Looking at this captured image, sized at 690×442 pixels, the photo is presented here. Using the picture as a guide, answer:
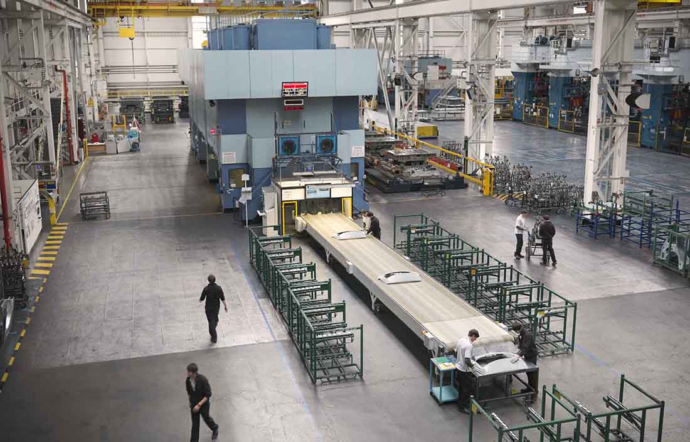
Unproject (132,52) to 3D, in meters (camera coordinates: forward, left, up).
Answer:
(56.28, 17.49, 13.83)

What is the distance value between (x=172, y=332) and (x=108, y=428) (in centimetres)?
371

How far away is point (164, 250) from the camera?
19.8 metres

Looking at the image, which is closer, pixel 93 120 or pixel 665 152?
pixel 665 152

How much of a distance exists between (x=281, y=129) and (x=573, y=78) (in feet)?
86.7

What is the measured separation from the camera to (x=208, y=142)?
27.6m

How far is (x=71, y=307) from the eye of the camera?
50.8ft

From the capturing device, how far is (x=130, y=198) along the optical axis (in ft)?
87.2

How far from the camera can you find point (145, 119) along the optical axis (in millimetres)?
53156

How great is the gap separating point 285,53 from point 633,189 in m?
14.9

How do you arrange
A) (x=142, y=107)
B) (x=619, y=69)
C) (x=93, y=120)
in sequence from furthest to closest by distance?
(x=142, y=107), (x=93, y=120), (x=619, y=69)

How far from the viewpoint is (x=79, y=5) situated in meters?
40.8

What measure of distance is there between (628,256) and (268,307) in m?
10.2

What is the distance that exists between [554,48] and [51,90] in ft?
94.1

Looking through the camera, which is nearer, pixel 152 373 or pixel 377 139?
pixel 152 373

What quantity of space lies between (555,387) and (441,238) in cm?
809

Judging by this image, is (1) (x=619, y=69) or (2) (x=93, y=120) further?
(2) (x=93, y=120)

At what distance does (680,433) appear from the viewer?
10.2 meters

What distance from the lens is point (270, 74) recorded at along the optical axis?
2181cm

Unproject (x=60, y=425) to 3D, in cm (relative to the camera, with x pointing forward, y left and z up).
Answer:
(1050, 436, -314)

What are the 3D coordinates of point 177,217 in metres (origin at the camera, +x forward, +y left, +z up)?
(23.62, 5.78, 0.12)

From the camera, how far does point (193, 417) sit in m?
9.70

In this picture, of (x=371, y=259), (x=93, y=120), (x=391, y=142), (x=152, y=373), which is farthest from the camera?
(x=93, y=120)
